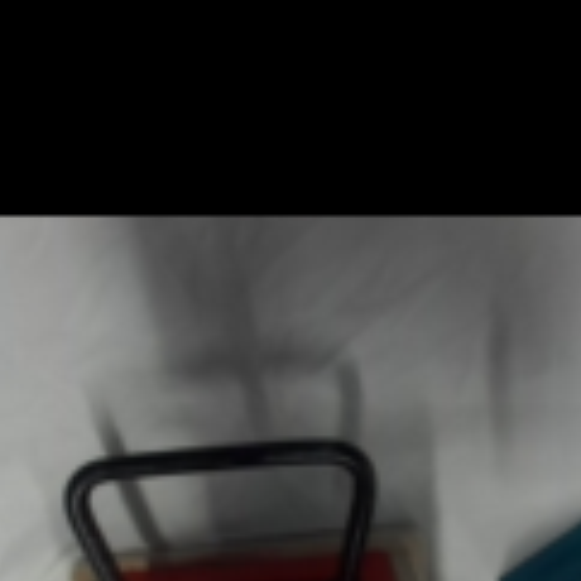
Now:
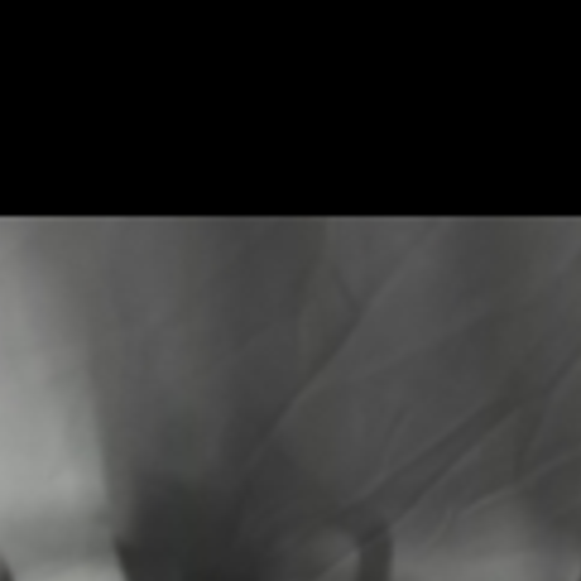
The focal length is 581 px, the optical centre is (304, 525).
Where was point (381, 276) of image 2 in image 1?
out of view
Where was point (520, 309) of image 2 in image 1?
out of view
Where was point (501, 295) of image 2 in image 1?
out of view
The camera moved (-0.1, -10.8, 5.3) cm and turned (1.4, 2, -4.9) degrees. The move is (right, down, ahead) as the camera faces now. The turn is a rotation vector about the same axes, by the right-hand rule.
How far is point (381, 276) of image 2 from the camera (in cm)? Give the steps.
Match in image 1: out of view, so can't triangulate
Depth by eye ≈ 11.6 cm
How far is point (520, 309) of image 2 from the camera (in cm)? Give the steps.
Match in image 1: out of view, so can't triangulate
Depth by eye ≈ 11.9 cm
